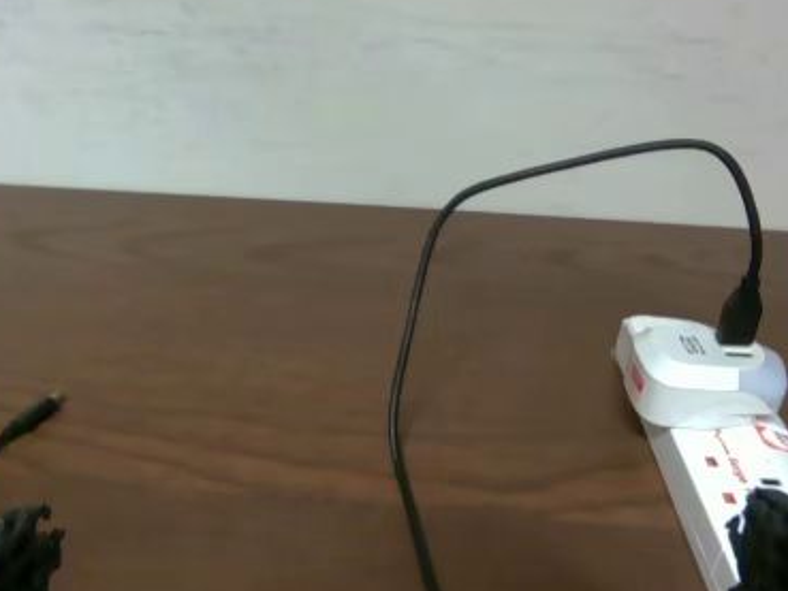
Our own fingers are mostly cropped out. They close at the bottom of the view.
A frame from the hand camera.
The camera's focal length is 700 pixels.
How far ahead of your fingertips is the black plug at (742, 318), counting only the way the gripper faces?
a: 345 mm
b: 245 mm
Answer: b
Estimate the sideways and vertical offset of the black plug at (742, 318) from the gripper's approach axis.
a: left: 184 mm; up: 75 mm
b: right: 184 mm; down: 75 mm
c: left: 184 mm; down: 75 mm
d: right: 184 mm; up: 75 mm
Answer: b
